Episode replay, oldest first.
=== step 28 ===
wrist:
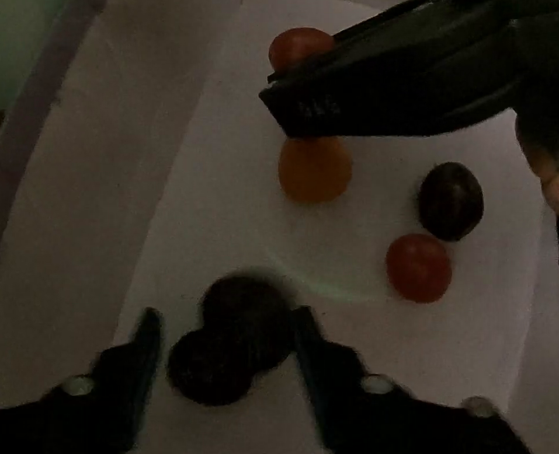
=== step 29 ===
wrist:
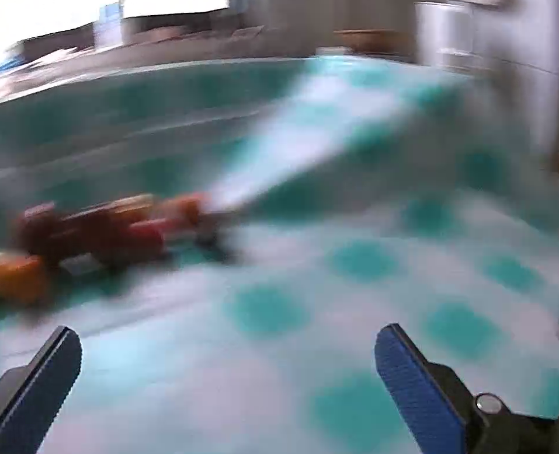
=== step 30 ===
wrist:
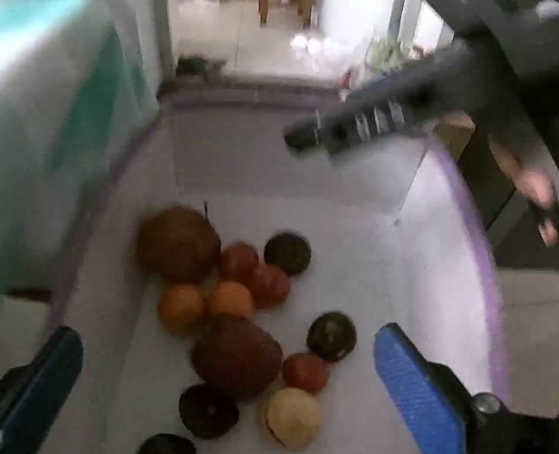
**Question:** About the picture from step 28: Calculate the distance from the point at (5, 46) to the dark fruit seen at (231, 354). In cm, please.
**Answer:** 14.2 cm

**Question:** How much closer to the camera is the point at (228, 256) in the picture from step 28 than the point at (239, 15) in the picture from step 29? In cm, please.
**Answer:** 96.6 cm

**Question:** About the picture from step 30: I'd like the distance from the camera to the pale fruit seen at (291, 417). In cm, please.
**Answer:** 20.8 cm

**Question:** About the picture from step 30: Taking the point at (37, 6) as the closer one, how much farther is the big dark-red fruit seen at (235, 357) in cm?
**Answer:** 9.5 cm

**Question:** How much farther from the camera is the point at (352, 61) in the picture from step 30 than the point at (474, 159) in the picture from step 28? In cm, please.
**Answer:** 130.8 cm

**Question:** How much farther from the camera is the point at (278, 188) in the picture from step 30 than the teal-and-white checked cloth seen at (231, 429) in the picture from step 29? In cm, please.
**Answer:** 18.7 cm

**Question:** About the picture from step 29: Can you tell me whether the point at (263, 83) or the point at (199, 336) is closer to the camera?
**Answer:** The point at (199, 336)

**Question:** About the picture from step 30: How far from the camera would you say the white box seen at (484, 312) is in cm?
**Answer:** 20.6 cm

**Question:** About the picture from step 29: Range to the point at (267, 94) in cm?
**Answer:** 50.6 cm

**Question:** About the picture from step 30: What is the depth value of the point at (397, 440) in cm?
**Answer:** 22.9 cm

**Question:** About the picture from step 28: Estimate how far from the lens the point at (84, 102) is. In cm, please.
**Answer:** 10.9 cm

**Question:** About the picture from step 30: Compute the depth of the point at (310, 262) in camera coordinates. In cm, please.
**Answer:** 32.0 cm

